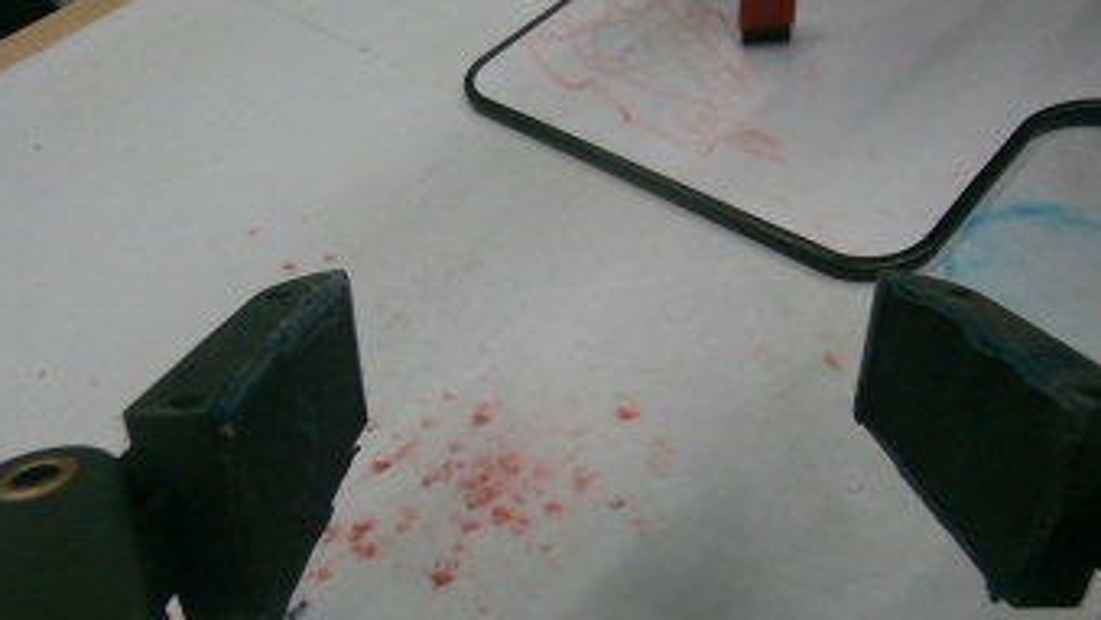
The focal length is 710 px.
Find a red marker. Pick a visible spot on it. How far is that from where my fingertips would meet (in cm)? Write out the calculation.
Where the fingertips would meet: pixel (606, 330), depth ~ 10.8 cm
Red marker: pixel (764, 27), depth ~ 21.6 cm
Forward = object depth - fingertip depth = 21.6 - 10.8 = 10.8 cm
Right of the fingertips ~ 5.3 cm
Down from the fingertips ~ -9.8 cm
Distance = sqrt(forward**2 + right**2 + down**2) = sqrt(10.8**2 + 5.3**2 + (-9.8)**2) = 15.5 cm
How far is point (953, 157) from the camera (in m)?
0.176
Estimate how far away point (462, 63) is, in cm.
24.8
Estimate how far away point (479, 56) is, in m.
0.249
